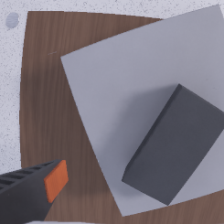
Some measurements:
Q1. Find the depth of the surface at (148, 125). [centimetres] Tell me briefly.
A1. The depth of the surface at (148, 125) is 18.0 cm.

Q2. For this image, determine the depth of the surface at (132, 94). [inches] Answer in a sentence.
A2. The camera is separated from the surface at (132, 94) by 7.0 in.

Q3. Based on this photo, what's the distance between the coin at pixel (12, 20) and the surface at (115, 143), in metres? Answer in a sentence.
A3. Taking depth into account, the coin at pixel (12, 20) and the surface at (115, 143) are 0.184 m apart.

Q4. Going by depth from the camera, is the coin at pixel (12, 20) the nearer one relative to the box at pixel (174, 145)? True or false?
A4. False.

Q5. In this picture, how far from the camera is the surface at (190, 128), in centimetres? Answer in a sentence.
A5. The distance from the camera to the surface at (190, 128) is 14.9 cm.

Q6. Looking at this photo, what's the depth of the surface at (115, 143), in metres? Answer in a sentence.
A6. From where the picture was taken, the surface at (115, 143) is about 0.188 m away.

